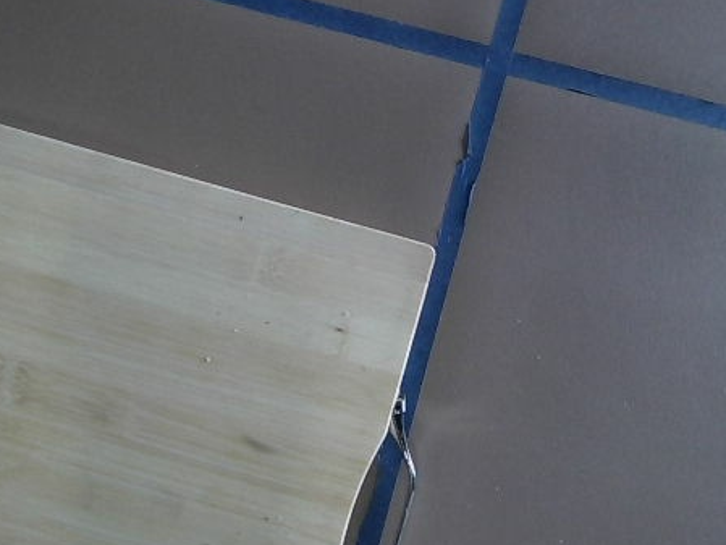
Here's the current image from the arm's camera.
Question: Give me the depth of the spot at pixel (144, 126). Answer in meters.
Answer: approx. 0.325 m

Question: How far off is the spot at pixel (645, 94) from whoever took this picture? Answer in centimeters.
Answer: approx. 31.5 cm

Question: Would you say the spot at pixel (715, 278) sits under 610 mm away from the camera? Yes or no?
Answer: yes

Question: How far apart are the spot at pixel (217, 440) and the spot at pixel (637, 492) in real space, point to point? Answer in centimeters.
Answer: approx. 18.1 cm

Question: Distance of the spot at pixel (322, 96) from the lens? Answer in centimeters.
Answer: approx. 32.1 cm

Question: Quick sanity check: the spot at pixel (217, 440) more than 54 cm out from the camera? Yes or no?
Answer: no

